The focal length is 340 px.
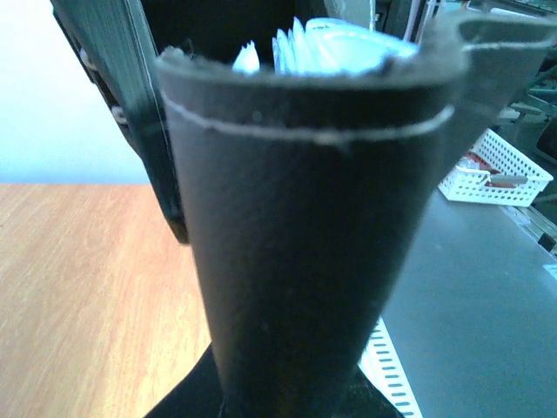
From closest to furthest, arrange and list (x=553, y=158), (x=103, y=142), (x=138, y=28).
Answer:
(x=138, y=28) → (x=103, y=142) → (x=553, y=158)

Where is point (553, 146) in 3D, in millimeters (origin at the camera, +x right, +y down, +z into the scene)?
(1456, -313, 1771)

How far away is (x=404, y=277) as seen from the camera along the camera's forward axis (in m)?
0.565

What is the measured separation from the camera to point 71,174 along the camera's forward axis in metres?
0.757

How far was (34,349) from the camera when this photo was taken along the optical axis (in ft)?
1.392

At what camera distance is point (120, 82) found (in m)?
0.078

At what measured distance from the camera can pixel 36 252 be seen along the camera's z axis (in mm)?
562

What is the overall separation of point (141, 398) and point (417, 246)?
505 millimetres

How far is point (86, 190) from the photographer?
726 millimetres

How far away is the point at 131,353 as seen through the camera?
42.9cm

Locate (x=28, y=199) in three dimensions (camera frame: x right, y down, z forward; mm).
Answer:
(-501, -13, 683)

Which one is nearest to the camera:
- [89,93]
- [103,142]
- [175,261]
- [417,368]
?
[417,368]

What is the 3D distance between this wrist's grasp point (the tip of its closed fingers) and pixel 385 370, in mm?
400

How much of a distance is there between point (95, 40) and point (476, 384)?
0.519m

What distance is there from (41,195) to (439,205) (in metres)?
0.852

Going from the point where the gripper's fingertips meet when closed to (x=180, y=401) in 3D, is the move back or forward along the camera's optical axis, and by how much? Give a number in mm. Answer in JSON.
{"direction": "back", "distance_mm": 39}

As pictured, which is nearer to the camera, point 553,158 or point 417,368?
point 417,368

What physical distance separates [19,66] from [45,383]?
0.568 metres

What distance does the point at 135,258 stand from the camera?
0.567 metres

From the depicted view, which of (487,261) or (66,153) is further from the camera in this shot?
(66,153)

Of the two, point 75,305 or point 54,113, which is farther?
point 54,113

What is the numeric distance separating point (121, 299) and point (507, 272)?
0.639m

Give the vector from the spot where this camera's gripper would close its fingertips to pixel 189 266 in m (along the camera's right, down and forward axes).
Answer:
(-0.143, 0.066, 0.464)

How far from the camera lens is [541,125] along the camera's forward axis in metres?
1.958

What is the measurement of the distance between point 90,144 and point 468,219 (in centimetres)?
81.9

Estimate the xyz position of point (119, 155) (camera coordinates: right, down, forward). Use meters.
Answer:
(-0.343, -0.112, 0.745)

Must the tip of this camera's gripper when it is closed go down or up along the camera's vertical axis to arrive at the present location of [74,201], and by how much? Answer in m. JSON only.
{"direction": "up", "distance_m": 0.044}
